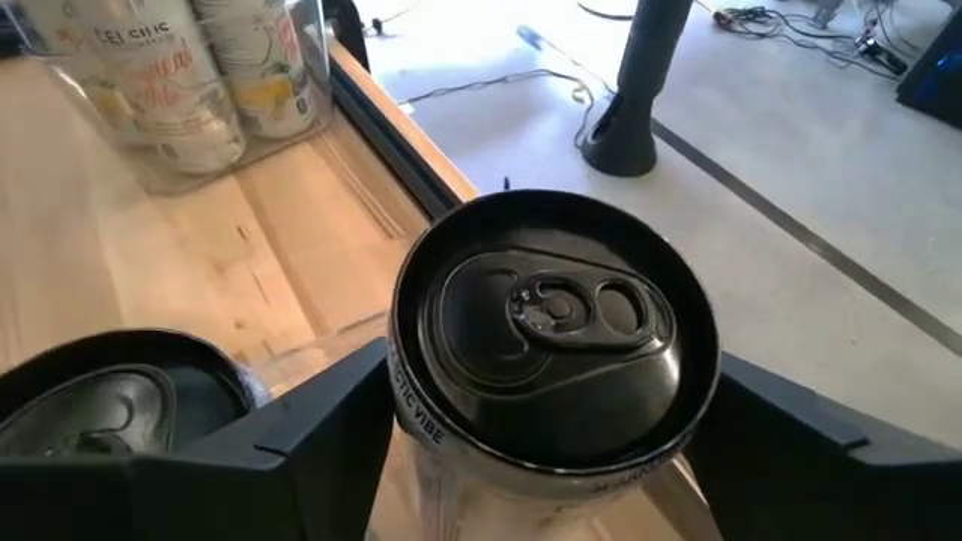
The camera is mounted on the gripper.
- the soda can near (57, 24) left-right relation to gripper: left
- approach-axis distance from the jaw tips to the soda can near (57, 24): 8.7 inches
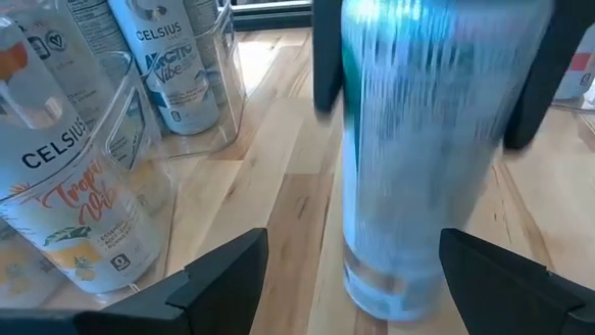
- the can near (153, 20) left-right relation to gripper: left
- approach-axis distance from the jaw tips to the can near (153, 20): 7.9 inches
